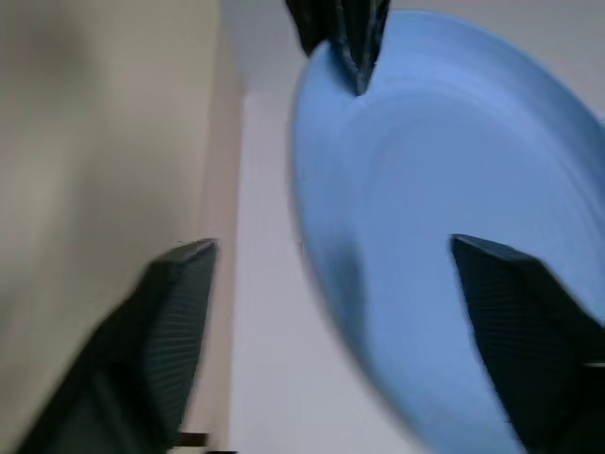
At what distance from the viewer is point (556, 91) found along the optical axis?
0.188 meters

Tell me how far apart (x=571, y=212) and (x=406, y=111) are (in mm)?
97

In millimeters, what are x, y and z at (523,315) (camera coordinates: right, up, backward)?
(44, -17, -72)

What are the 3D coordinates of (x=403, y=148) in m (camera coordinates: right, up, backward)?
(0.043, 0.031, -0.152)

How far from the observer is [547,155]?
189 millimetres

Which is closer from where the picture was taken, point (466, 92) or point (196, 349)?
point (196, 349)

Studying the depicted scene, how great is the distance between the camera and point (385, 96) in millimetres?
167

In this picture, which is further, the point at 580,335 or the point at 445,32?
the point at 445,32

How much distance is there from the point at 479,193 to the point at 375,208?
2.40 inches

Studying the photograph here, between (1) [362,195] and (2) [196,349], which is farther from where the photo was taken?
(1) [362,195]

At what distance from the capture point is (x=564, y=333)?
62 millimetres

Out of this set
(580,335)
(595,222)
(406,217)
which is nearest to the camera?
(580,335)

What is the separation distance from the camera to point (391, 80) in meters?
0.171

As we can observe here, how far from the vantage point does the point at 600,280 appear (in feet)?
0.563

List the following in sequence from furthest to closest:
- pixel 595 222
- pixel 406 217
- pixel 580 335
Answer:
pixel 595 222, pixel 406 217, pixel 580 335

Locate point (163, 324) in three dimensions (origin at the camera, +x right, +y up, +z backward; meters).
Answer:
(-0.024, -0.018, -0.066)

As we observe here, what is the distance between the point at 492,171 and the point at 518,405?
4.85 inches

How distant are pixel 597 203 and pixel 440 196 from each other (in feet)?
0.337

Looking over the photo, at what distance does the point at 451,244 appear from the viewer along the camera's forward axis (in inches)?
4.01

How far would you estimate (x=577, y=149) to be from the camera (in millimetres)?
190

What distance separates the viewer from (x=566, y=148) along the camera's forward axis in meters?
0.191

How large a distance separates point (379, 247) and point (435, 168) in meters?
0.049
